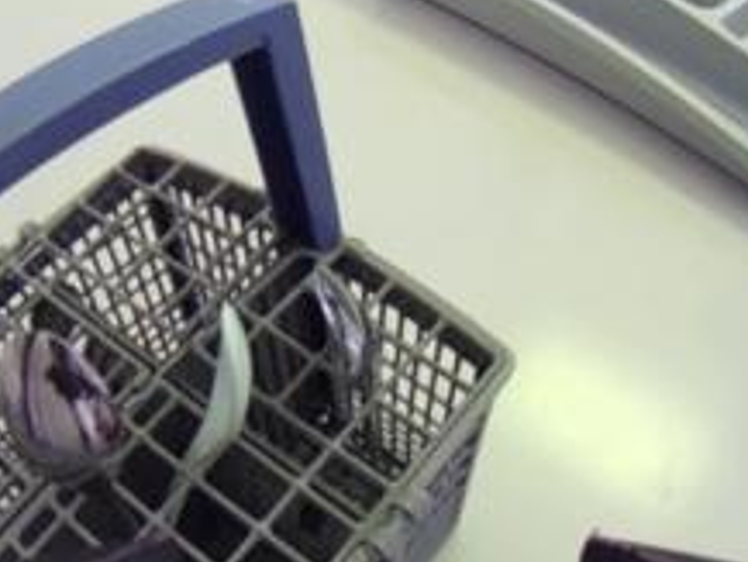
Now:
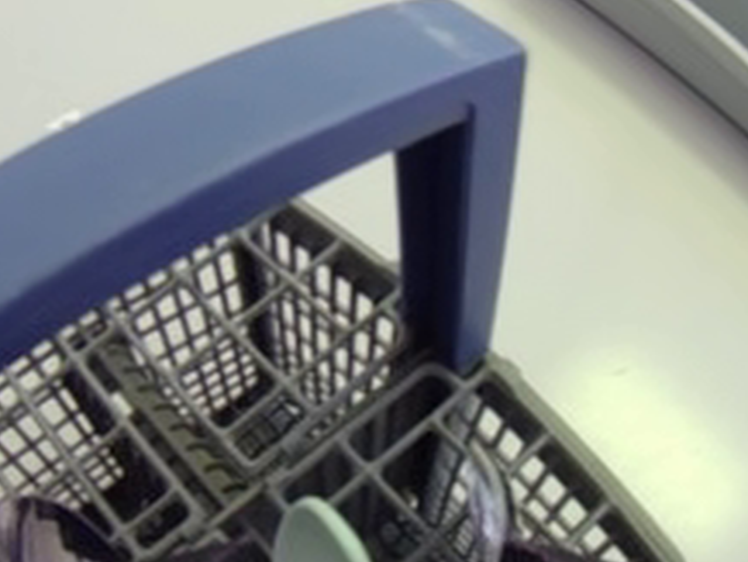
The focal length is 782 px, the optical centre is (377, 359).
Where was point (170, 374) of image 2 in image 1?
[115, 286]
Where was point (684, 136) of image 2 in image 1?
[529, 96]
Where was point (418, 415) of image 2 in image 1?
[295, 282]
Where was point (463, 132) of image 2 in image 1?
[266, 62]
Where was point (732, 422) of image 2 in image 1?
[599, 315]
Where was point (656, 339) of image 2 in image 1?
[522, 260]
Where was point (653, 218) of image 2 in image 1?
[507, 166]
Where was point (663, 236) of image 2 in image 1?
[518, 178]
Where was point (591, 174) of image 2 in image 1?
[449, 140]
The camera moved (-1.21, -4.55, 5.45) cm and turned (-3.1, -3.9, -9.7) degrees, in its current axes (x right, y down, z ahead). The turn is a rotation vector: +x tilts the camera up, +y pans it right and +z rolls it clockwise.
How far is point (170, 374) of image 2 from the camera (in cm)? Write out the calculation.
In image 1: (115, 286)
Lens distortion: too large to triangulate
Depth ≈ 15.7 cm
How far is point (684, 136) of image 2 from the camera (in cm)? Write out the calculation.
In image 1: (529, 96)
Lens distortion: too large to triangulate
Depth ≈ 37.6 cm
